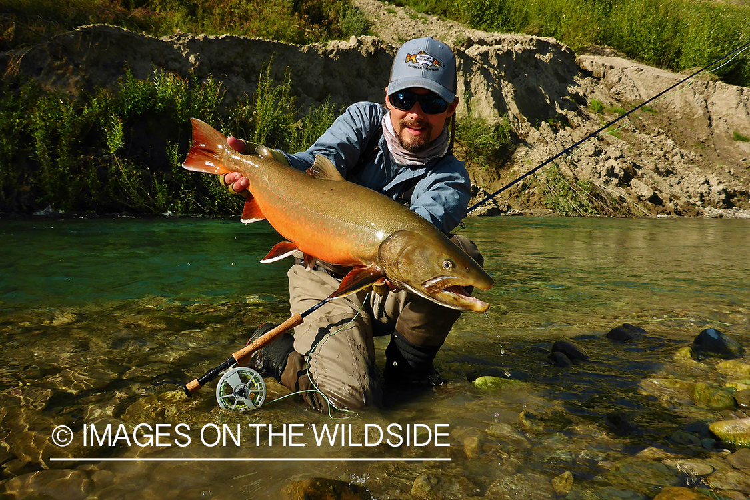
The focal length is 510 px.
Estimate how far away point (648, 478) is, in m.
2.07
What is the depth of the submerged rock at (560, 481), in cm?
201.6
